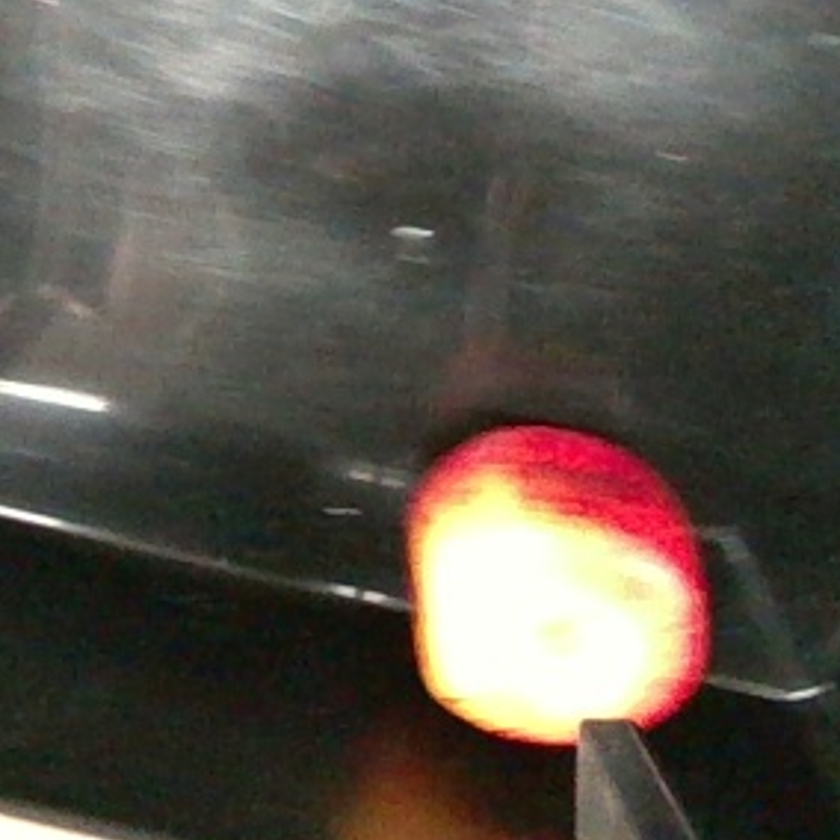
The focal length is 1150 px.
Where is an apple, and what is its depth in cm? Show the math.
Pixel: (557, 569)
Edges: (545, 427), (571, 740)
Size in the image = sqrt((571 - 545)**2 + (740 - 427)**2) = 314 px
Physical size ~ 7.6 cm
Depth = focal length * physical size / size in the image = 1150 * 7.6 / 314 = 27.8 cm
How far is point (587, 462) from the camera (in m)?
0.285
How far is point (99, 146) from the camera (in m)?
0.297
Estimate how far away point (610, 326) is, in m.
0.303
